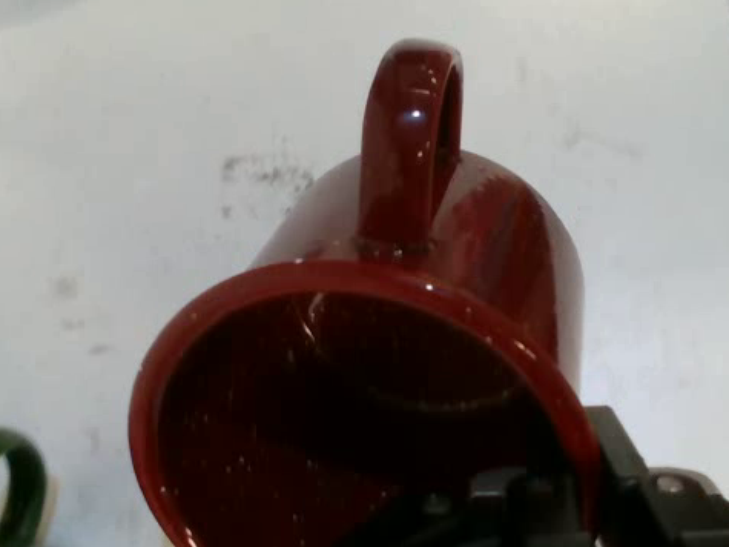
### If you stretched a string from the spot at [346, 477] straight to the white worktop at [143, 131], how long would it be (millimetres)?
About 178mm

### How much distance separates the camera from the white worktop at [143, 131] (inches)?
About 13.6in

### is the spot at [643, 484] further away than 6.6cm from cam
Yep

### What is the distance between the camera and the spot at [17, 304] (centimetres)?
About 32.8cm

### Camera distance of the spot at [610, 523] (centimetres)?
About 15.1cm

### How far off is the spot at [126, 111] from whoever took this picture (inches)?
About 13.7in

